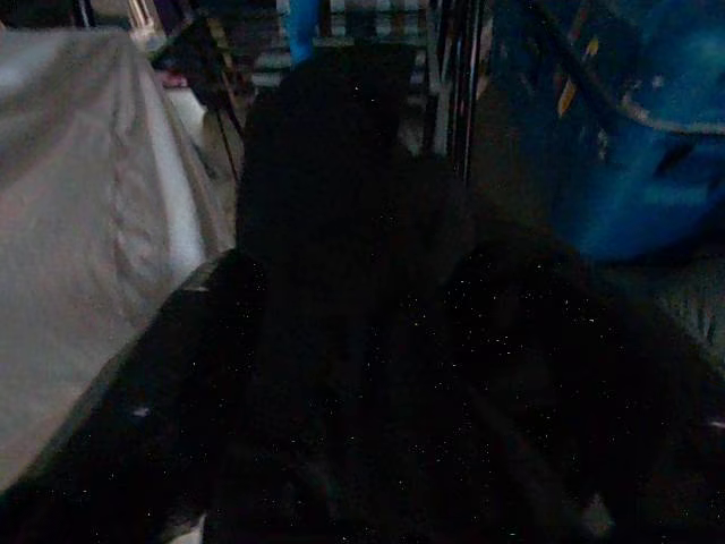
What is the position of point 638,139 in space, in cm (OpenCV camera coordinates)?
(23.6, -10.7, 38.9)

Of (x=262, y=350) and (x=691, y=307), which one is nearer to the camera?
(x=262, y=350)

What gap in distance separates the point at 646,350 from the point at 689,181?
42.8 centimetres

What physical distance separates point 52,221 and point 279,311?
0.210m

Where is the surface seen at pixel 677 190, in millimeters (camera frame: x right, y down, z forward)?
(287, -67, 413)

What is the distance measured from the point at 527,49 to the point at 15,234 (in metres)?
0.641

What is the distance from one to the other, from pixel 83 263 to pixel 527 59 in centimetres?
61.5

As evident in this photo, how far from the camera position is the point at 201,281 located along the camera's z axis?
0.082m

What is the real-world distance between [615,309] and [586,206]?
0.449 meters

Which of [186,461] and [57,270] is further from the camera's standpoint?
[57,270]

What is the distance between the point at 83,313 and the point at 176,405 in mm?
238

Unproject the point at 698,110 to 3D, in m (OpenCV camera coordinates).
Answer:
(0.263, -0.121, 0.356)

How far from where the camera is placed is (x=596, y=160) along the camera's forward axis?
0.443 meters

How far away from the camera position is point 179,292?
0.078 meters

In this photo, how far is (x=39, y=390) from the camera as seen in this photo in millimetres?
249

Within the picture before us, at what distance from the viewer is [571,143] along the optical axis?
0.497 m

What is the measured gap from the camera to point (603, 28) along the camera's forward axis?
425 mm

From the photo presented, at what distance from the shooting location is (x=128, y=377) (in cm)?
6.1

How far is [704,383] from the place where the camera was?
6.2cm

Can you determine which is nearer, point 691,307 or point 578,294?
point 578,294

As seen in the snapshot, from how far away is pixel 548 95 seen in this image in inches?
21.74

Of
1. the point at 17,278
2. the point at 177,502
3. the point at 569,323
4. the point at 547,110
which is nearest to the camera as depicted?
the point at 177,502

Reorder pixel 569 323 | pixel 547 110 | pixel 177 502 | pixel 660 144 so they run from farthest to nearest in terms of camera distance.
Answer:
pixel 547 110 > pixel 660 144 > pixel 569 323 > pixel 177 502
